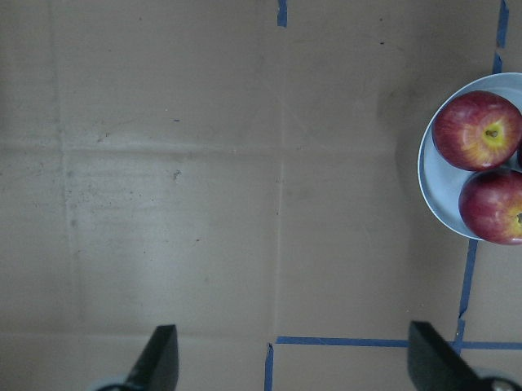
Measuring the gap starting at the apple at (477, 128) and ending at the gripper, which direction would the ruler point, from the camera's view, left or right? left
If the apple were shoved to the right across the picture, would it head toward the middle or the edge? the edge
